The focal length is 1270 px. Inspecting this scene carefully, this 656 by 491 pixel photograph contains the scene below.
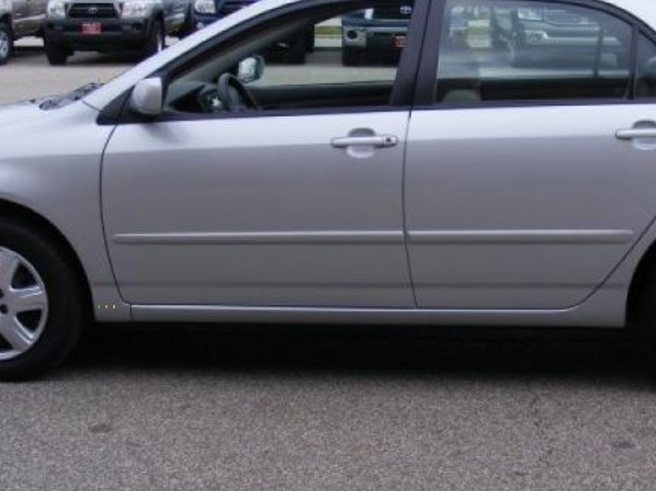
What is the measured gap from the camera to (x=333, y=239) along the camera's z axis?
205 inches

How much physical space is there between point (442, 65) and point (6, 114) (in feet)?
6.46

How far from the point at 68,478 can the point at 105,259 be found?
118 cm

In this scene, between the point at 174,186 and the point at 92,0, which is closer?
the point at 174,186

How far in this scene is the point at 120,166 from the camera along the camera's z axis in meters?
5.30

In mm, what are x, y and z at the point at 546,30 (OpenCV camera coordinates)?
(904, -889, 5220)

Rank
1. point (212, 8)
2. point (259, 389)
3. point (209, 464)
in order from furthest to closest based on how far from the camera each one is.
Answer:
1. point (212, 8)
2. point (259, 389)
3. point (209, 464)

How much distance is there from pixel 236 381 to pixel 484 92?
5.35 ft

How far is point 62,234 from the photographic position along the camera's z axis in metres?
5.38

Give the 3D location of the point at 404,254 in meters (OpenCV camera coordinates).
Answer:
(0.31, 0.04, 5.19)

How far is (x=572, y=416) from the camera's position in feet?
16.5

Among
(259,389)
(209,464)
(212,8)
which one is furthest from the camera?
(212,8)

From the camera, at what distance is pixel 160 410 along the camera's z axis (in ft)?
16.9

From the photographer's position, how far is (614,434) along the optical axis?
4803mm

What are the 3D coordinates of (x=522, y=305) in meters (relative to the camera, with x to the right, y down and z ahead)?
(0.80, 0.25, 5.23)

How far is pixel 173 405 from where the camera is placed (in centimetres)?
521

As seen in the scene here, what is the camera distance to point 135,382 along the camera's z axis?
5.51 metres

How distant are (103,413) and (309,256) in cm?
103

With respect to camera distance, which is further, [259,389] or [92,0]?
[92,0]

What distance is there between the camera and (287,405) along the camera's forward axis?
5.20m

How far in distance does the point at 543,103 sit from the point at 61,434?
231cm

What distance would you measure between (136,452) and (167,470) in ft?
0.75

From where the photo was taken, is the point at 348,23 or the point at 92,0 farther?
the point at 92,0
